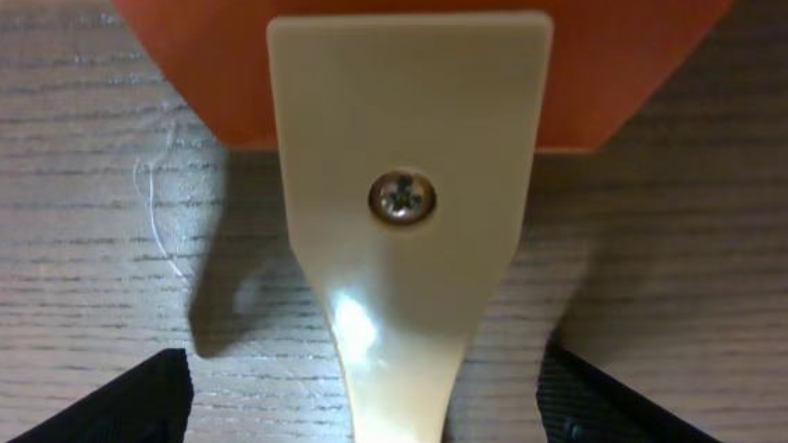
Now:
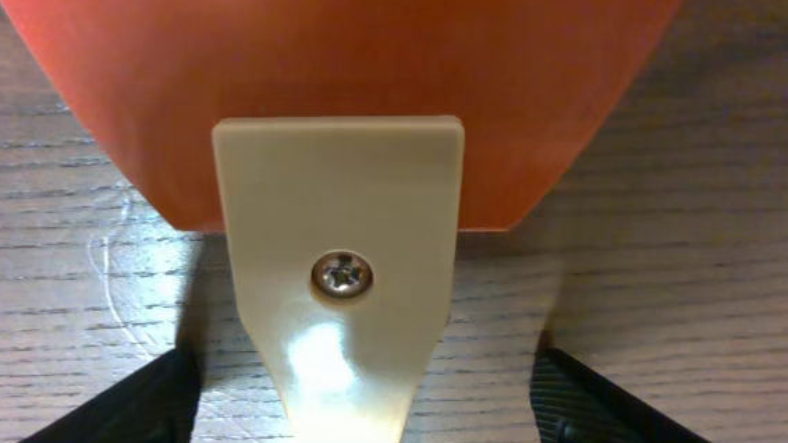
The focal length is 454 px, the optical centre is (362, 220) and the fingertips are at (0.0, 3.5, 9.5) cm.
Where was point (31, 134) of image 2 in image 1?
[75, 49]
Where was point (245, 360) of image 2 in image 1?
[289, 297]
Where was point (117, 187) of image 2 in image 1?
[163, 108]
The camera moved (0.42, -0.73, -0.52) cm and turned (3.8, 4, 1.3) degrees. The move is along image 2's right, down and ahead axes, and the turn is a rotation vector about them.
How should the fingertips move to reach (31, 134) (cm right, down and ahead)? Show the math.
Same point in image 1: (75, 49)
Lens distortion: small
Without the rotation = (75, 49) rotated by (-3.8, -4, -1.3) degrees = (32, 82)
Parallax in y = 82 - 134 = -52 px
Pixels from centre = 82 - 220 = -138 px
Depth = (focal length · move down - pixels from centre · move ahead) / parallax = (454 · (-0.73) - (-138) · (-0.52)) / (-52) = (-331.42 - 71.76) / (-52) = -403.18 / (-52) = 7.8 cm
Right of the camera = (x - centre x) · depth / focal length = (31 - 362) · 7.8 / 454 = -5.7 cm
Down from the camera = (y - centre y) · depth / focal length = (134 - 220) · 7.8 / 454 = -1.5 cm
Offset = (right, down, depth) - fingertips = (-5.7, -1.5, 7.8) - (0.0, 3.5, 9.5) = (-5.7, -5.0, -1.7) cm
Between the fingers? no
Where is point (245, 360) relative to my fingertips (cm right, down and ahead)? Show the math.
Same point in image 1: (289, 297)
Lens distortion: small
Without the rotation = (289, 297) rotated by (-3.8, -4, -1.3) degrees = (257, 332)
Parallax in y = 332 - 360 = -28 px
Pixels from centre = 332 - 220 = 112 px
Depth = (focal length · move down - pixels from centre · move ahead) / parallax = (454 · (-0.73) - 112 · (-0.52)) / (-28) = (-331.42 - (-58.24)) / (-28) = -273.18 / (-28) = 9.8 cm
Right of the camera = (x - centre x) · depth / focal length = (245 - 362) · 9.8 / 454 = -2.5 cm
Down from the camera = (y - centre y) · depth / focal length = (360 - 220) · 9.8 / 454 = 3.0 cm
Offset = (right, down, depth) - fingertips = (-2.5, 3.0, 9.8) - (0.0, 3.5, 9.5) = (-2.5, -0.5, 0.3) cm
Between the fingers? maybe
